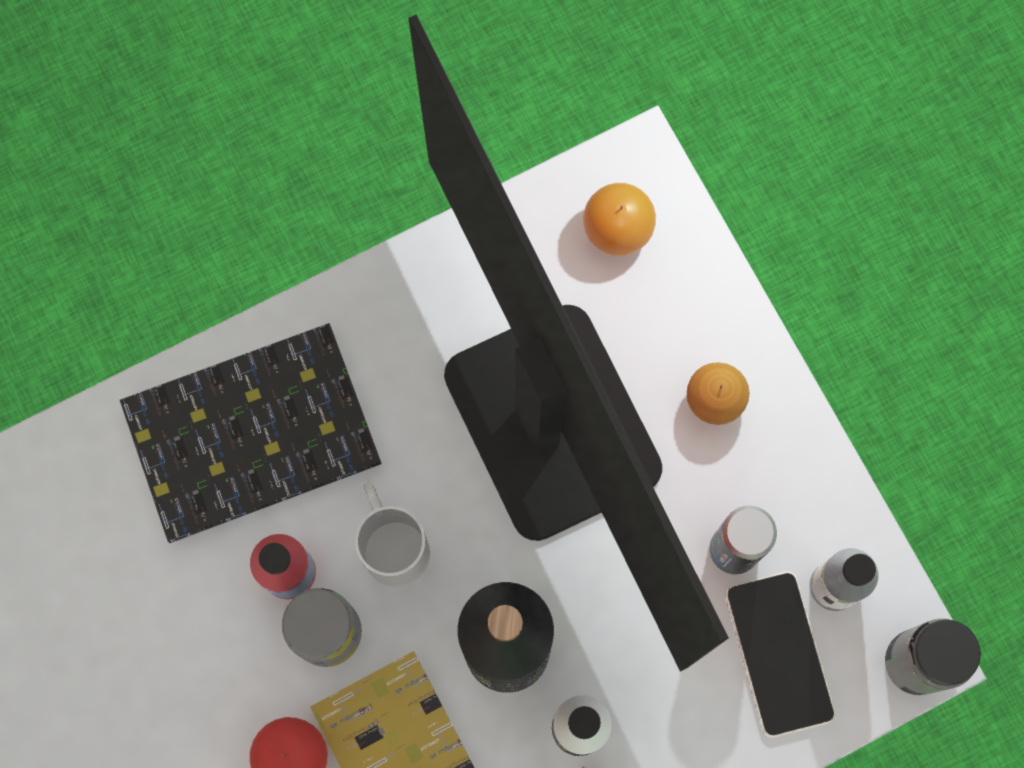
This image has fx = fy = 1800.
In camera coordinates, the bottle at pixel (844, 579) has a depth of 1.75 meters.
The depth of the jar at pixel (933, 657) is 1.72 meters.
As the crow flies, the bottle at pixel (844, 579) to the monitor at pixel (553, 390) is 0.36 meters.
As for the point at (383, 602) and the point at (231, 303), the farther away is the point at (231, 303).
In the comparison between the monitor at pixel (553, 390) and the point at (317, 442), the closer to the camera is the monitor at pixel (553, 390).
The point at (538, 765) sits 1.84 meters from the camera.
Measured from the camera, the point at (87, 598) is 1.88 meters away.
